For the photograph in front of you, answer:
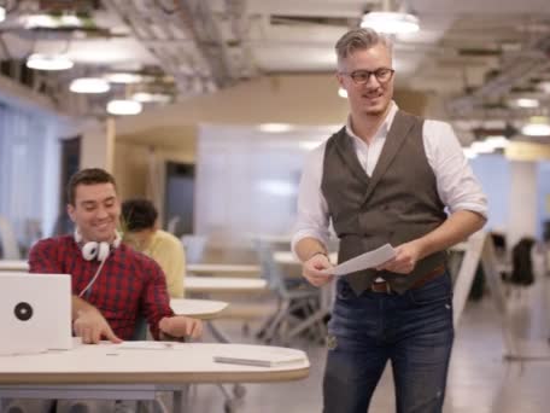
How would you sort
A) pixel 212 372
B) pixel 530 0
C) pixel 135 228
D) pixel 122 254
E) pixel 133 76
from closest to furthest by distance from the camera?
pixel 212 372 < pixel 122 254 < pixel 135 228 < pixel 530 0 < pixel 133 76

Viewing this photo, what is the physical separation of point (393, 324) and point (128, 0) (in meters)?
8.27

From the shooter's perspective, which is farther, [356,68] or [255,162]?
[255,162]

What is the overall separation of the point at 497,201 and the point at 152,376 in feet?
108

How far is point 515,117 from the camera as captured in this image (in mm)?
21810

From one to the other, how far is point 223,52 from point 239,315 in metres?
3.32

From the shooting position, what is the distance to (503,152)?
95.7 feet

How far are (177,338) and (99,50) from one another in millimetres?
12039

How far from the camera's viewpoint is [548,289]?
76.9 feet

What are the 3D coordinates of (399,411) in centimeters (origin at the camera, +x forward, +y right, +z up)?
(335, 35, -57)

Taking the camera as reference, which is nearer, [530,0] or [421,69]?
[530,0]

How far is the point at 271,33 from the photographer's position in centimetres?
1474

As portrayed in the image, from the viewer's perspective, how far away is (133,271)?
4.31 metres

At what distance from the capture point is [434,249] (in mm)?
3163

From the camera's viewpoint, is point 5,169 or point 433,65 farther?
point 5,169

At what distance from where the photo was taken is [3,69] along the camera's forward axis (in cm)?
1825

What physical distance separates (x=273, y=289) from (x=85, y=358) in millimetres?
8255

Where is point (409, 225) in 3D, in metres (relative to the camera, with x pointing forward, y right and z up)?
(3.24, 0.36, -0.05)

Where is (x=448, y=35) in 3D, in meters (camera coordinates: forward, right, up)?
(14.90, 2.13, 2.10)

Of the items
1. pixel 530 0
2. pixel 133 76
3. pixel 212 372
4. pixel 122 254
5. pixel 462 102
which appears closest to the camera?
pixel 212 372

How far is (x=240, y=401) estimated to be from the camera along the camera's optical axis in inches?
305

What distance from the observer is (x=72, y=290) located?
4.27m

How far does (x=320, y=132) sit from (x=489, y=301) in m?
4.01
